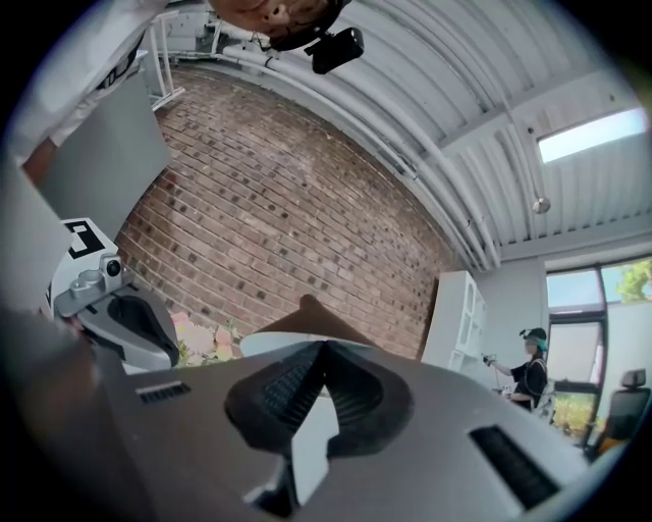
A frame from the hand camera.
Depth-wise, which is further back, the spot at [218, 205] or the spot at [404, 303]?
The spot at [404, 303]
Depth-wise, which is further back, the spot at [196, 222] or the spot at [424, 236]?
The spot at [424, 236]
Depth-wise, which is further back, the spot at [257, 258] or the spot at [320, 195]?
The spot at [320, 195]
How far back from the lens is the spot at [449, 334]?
964 millimeters
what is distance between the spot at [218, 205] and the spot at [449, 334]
1775 millimeters
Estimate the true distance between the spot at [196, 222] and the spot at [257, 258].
353 millimeters
